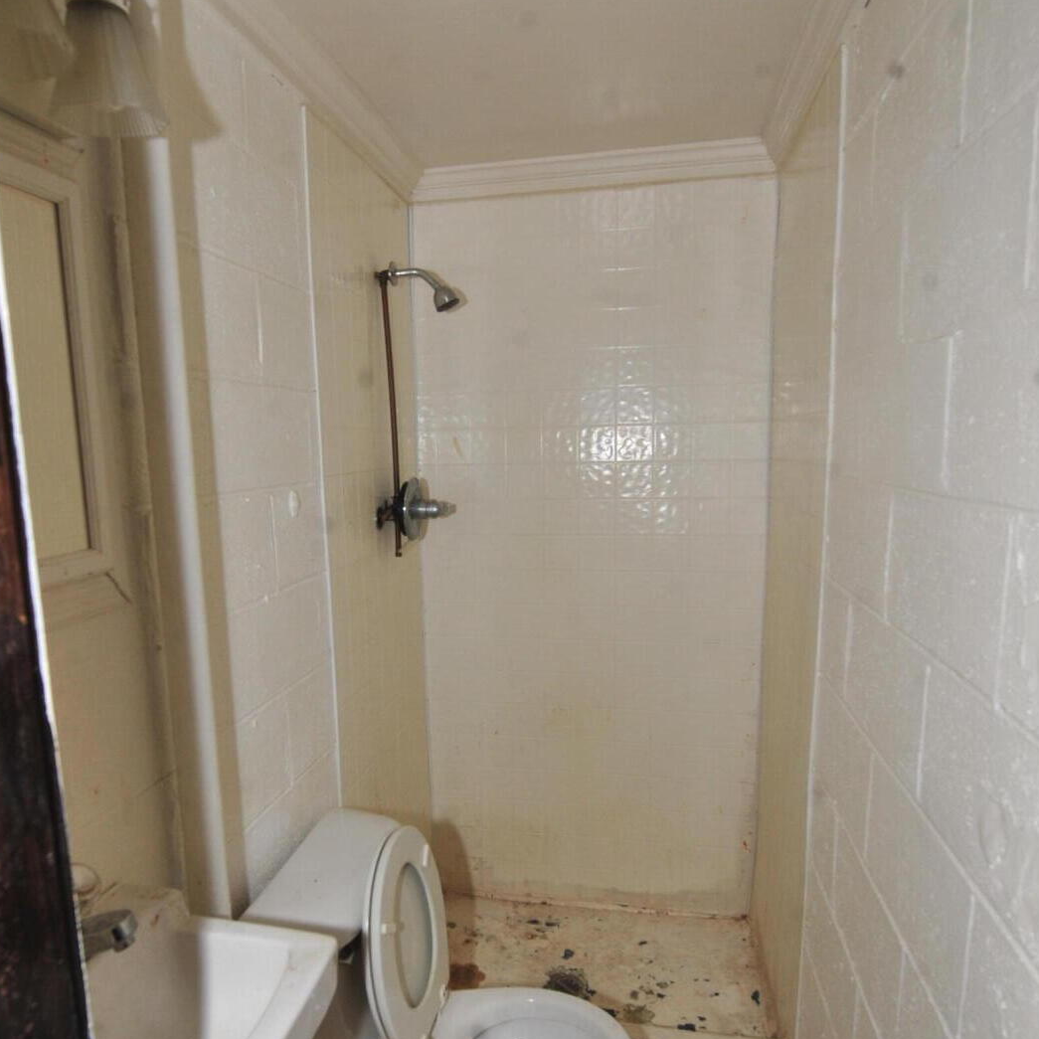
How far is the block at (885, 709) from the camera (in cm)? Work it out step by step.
Opposite edges: (848, 607), (917, 783)
Physical size ≈ 29.1 cm
Size in pixels = √((917 - 848)² + (783 - 607)²) = 189 px
Focal length ≈ 770 px
Depth = focal length × physical size / size in pixels = 770 × 29.1 / 189 = 118.6 cm
